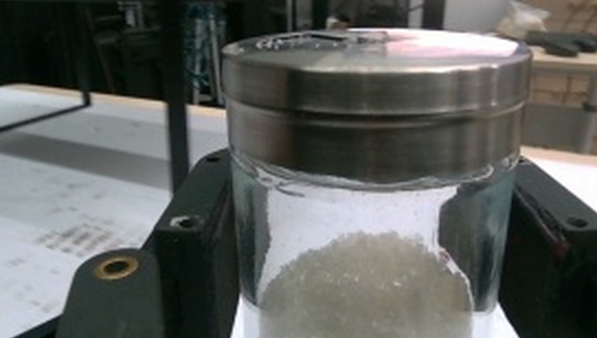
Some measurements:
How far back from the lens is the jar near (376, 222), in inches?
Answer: Maybe 2.2 inches.
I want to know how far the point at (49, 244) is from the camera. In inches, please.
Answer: The depth is 11.3 inches.
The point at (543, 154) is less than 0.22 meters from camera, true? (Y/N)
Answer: N.
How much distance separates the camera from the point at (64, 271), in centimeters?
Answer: It's roughly 26.2 centimeters from the lens.
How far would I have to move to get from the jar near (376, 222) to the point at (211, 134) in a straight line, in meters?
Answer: I'd say 0.435 meters.
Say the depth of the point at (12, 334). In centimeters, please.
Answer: Depth: 21.8 centimeters.
